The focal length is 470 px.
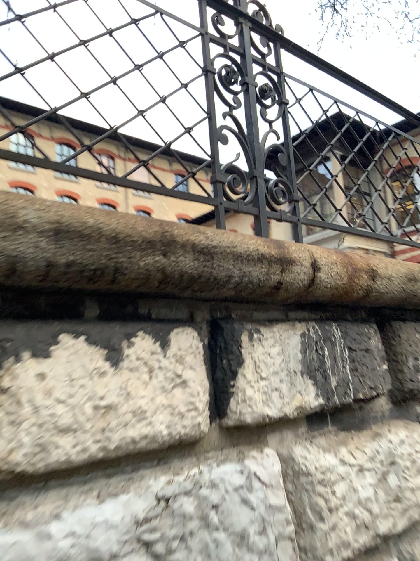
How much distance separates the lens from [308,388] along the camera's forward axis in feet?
5.11

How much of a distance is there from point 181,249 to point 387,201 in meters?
1.60

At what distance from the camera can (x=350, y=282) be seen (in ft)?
5.45

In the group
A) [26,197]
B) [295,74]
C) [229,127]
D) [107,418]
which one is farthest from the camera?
[295,74]

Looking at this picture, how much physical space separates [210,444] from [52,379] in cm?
54

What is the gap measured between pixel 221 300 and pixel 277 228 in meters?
0.50

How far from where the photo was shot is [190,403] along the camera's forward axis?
125cm

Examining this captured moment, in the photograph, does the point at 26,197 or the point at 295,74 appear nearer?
the point at 26,197

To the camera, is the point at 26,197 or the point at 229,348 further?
the point at 229,348

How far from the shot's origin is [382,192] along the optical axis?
7.95 feet

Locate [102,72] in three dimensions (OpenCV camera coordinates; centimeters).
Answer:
(-32, -61, 142)

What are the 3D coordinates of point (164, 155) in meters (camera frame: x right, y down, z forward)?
(-0.14, -0.38, 1.50)

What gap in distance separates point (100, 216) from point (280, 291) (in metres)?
0.65

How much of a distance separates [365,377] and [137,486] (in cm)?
102

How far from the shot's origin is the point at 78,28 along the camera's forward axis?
4.53 feet

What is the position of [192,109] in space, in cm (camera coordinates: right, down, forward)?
(-6, -57, 163)

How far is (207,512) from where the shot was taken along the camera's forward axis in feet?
3.78

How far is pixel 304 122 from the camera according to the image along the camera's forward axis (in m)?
2.05

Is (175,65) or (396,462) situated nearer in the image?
(175,65)

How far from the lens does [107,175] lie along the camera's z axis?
134 cm

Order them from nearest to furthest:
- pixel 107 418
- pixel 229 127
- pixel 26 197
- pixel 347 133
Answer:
pixel 26 197, pixel 107 418, pixel 229 127, pixel 347 133

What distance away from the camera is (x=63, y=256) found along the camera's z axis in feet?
3.26

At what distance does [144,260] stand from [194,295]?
26 centimetres
